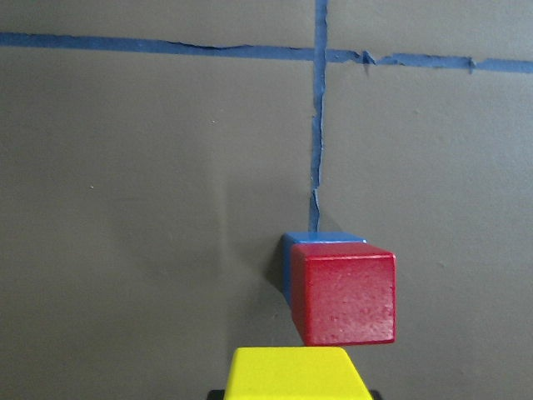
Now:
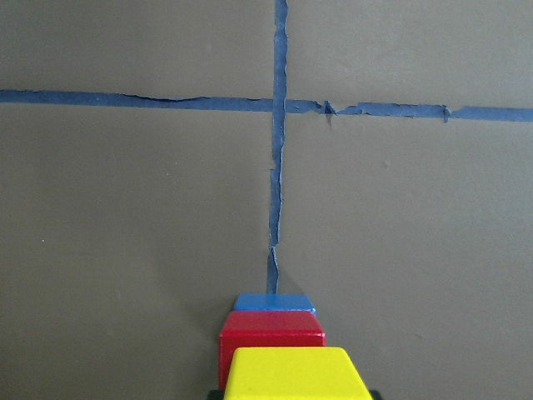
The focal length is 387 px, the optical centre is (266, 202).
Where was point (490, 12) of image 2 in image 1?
out of view
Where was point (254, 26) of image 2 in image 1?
out of view
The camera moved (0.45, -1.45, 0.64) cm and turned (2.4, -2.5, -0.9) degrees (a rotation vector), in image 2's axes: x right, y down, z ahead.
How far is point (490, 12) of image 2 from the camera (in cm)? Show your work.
In image 1: out of view, so can't triangulate
Depth by eye ≈ 29.8 cm
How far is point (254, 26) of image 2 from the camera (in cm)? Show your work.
In image 1: out of view, so can't triangulate
Depth by eye ≈ 29.4 cm
